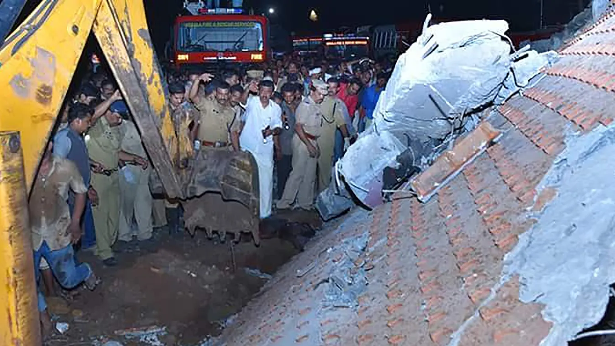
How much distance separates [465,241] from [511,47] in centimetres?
182

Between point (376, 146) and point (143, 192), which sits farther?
point (143, 192)

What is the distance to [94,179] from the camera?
6625 mm

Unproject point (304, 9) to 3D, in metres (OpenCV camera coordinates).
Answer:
(-0.24, -12.22, 47.47)

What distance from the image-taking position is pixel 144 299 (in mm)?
5754

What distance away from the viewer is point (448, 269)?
284cm

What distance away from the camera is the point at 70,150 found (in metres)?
5.56

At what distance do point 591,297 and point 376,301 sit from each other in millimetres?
1359

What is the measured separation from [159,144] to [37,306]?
1854 millimetres

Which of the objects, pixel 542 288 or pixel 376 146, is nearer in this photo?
pixel 542 288

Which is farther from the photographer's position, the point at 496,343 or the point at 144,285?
the point at 144,285

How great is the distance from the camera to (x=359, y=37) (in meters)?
23.9

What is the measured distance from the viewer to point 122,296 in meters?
5.77

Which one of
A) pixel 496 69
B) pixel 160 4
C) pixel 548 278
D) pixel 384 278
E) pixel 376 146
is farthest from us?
pixel 160 4

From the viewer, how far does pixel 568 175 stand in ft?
8.03

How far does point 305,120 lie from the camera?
855 cm

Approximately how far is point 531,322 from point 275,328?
230cm

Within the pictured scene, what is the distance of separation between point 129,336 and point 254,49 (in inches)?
387

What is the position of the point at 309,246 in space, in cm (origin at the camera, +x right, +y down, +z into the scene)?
(2, 76, 654)

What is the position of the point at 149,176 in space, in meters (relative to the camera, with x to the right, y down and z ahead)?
(-1.68, 0.04, 6.76)

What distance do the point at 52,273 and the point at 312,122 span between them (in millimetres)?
4075

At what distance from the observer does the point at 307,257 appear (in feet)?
19.0

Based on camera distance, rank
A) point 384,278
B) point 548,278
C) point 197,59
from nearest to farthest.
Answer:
point 548,278 < point 384,278 < point 197,59
